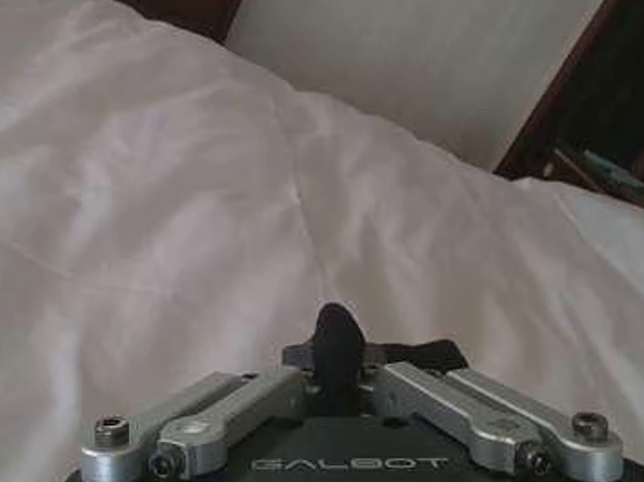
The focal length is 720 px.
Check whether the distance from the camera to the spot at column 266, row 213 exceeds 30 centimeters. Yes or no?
yes
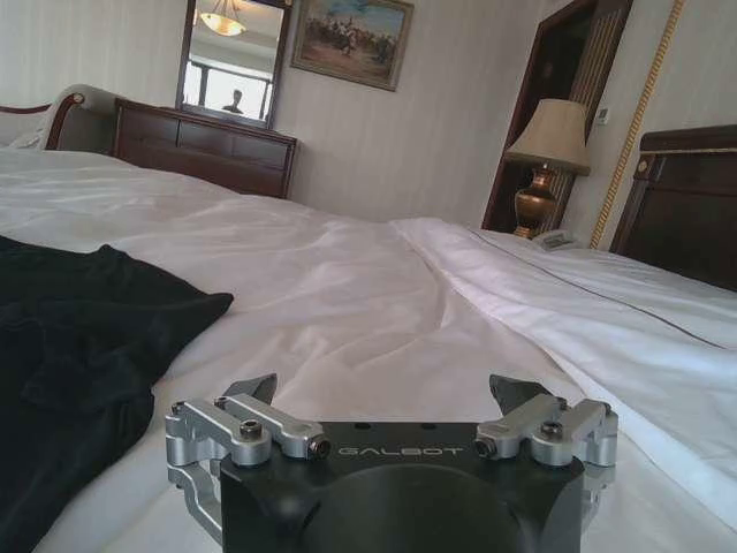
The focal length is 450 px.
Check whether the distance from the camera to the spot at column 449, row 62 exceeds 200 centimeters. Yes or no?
yes
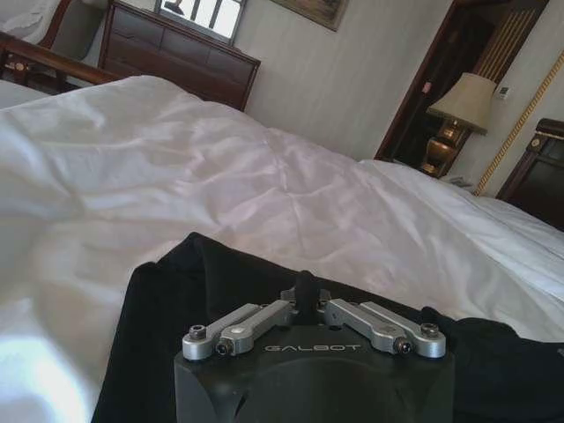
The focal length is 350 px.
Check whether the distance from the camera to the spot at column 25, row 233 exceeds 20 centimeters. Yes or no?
yes
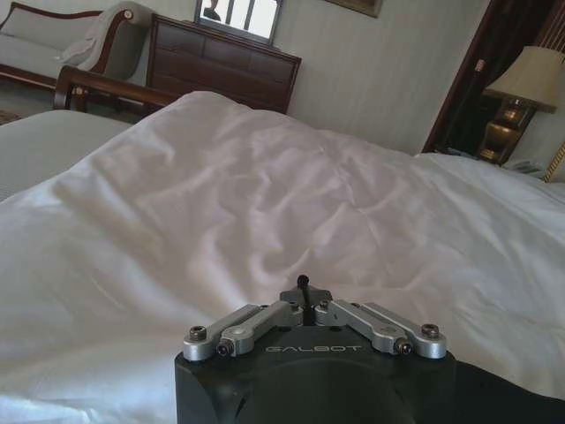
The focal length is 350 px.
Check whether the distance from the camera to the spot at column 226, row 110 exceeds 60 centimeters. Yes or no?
yes
